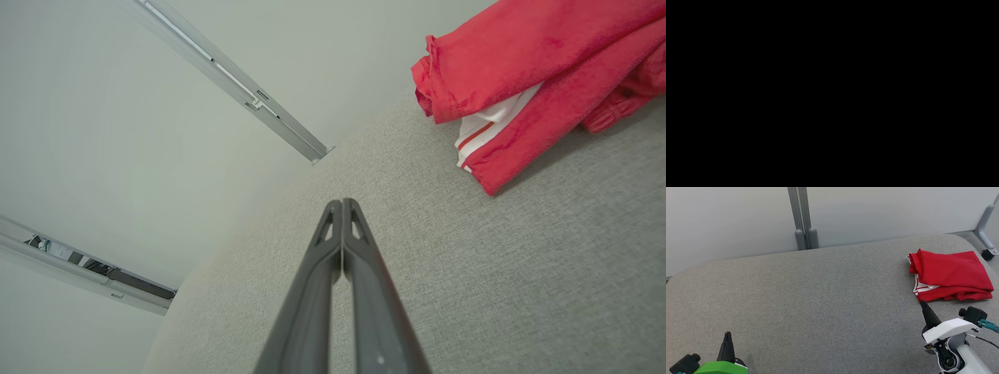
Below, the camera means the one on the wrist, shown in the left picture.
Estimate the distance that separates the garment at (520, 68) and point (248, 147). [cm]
76.9 cm
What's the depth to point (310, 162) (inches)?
33.8 in
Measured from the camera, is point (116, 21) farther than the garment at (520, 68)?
yes
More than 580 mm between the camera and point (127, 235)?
yes
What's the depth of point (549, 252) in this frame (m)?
0.145 m
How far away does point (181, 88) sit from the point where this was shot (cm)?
70.6 cm
